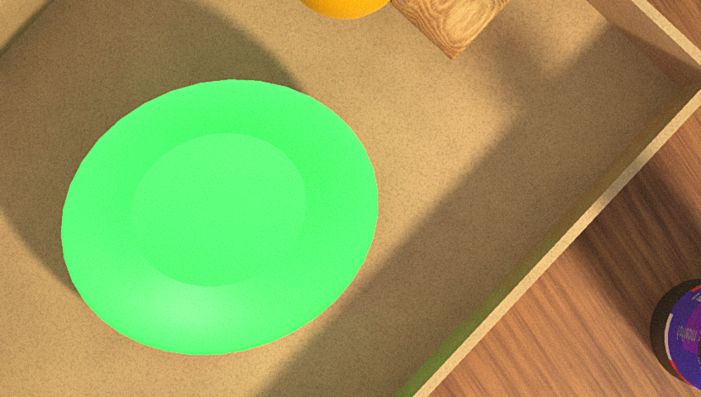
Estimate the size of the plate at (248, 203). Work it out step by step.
True size: about 16.7 cm
Endpoints: (74, 283), (364, 151)
Size in pixels = sqrt((364 - 74)^2 + (283 - 151)^2) = 319 px
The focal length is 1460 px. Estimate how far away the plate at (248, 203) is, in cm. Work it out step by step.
Distance from the camera = focal length * true size / size in pixels = 1460 * 16.7 / 319 = 76.4 cm
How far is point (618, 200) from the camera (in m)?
0.82
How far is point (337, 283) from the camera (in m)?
0.81
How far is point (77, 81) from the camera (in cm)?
81.9
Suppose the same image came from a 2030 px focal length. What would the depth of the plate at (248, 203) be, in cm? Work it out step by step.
Distance from the camera = focal length * true size / size in pixels = 2030 * 16.7 / 319 = 106.3 cm
